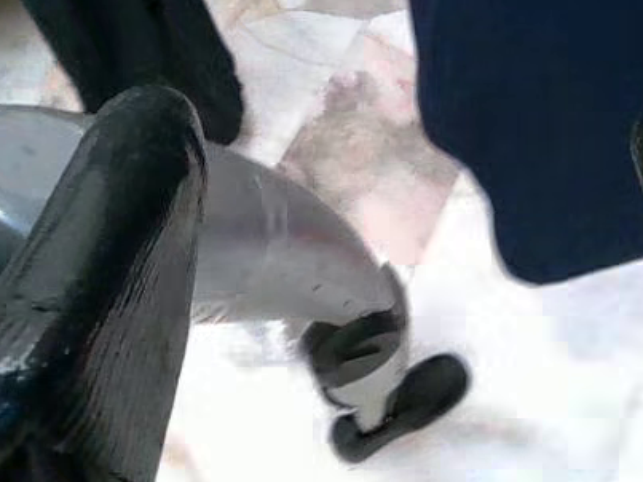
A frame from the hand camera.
Work out how far the point at 71,179 is from the point at 498,473. Measure in inches.
Answer:
30.4 inches
delta depth the point at 359,299 vs the point at 71,179, in inches?
Answer:
15.2 inches
State how much farther from the camera the point at 460,254 is than the point at 351,335. Measure in inches.
Answer:
15.5 inches
Given 20 inches, is the point at 307,221 nearer the camera than that?
Answer:
Yep
How far do you reckon the point at 294,471 is from the point at 460,254, in inches?
Answer:
14.1 inches
Estimate how far from the lens the point at 498,473 is. Measure in inches.
Answer:
29.8 inches
